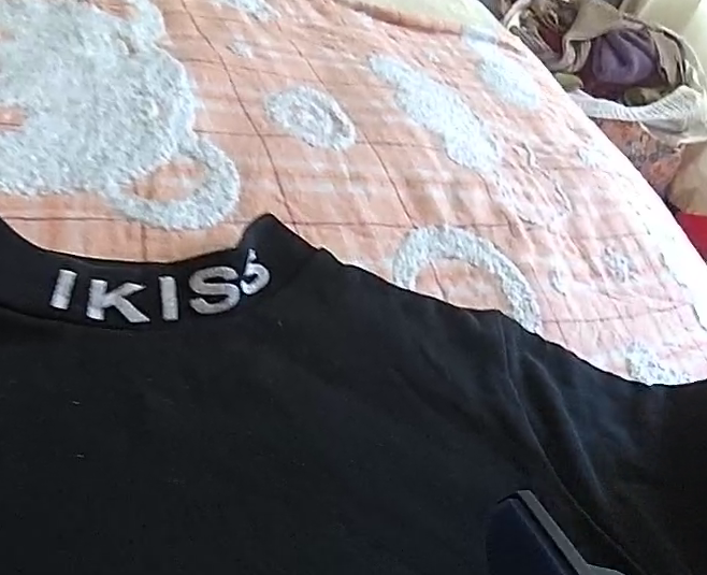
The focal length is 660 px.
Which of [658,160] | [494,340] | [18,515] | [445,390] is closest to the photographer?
[18,515]

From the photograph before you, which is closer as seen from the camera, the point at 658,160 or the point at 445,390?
the point at 445,390

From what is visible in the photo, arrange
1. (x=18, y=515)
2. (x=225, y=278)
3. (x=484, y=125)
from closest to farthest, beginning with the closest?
1. (x=18, y=515)
2. (x=225, y=278)
3. (x=484, y=125)

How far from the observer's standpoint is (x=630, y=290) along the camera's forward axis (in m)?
0.461

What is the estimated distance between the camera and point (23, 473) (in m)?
0.179

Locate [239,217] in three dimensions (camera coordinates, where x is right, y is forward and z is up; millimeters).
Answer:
(-56, 322, 35)

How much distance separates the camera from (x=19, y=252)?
224 mm

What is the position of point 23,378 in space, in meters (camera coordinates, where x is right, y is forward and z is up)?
(-0.110, 0.200, -0.030)

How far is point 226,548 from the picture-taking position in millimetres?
197

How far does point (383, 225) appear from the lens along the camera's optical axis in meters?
0.372

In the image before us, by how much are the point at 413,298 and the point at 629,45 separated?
1.394m

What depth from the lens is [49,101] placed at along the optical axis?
32.1 cm

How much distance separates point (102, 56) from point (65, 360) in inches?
9.23

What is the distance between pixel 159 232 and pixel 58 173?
0.193 feet

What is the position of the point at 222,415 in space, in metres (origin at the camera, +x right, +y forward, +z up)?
(-0.046, 0.229, -0.045)

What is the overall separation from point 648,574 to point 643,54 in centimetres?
144.3

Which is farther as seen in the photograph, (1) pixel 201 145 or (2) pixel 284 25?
(2) pixel 284 25

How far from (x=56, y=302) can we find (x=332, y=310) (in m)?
0.117

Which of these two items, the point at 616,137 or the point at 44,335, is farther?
the point at 616,137

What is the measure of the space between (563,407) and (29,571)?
0.252 metres

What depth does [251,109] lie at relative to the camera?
1.300 ft

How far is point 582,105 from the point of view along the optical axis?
4.584ft

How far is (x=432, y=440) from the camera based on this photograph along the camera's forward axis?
0.268 metres
